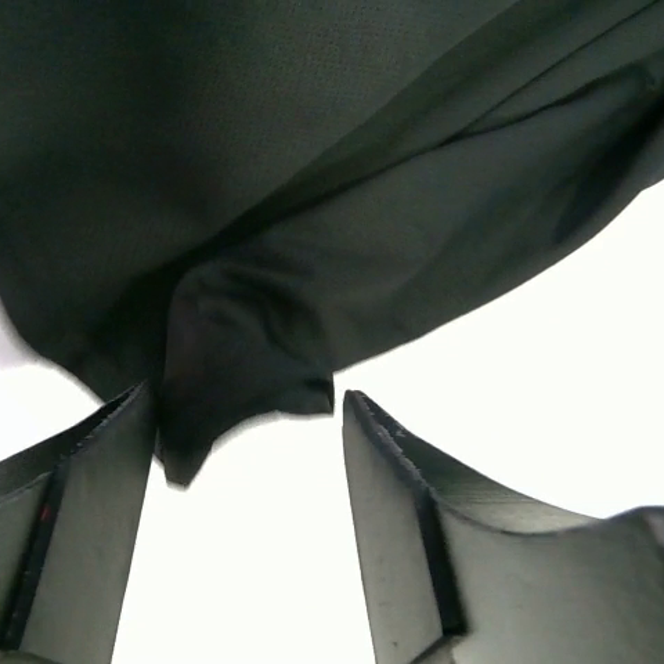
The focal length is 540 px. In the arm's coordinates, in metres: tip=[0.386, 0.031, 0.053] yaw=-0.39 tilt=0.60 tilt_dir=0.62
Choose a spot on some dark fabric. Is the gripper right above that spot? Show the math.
Dark fabric: at (222, 199)
Spot straight below the gripper: (222, 359)
Error right in the picture ~ 0.001 m
Error up in the picture ~ 0.049 m
Picture right, in the arm's axes = (cos(yaw), sin(yaw)) = (cos(-0.39), sin(-0.39)) = (0.925, -0.380)
Picture up, in the arm's axes = (-sin(yaw), cos(yaw)) = (0.380, 0.925)
Move = error right * picture right + error up * picture up = 0.001 * (0.925, -0.380) + 0.049 * (0.380, 0.925) = (0.020, 0.045) m
Target = tip + move = (0.386, 0.031) + (0.020, 0.045) = (0.406, 0.076) m
Length of the move = sqrt(0.020**2 + 0.045**2) = 0.049 m
Lined up (within 0.02 m)? 0.049 >= 0.02, so no
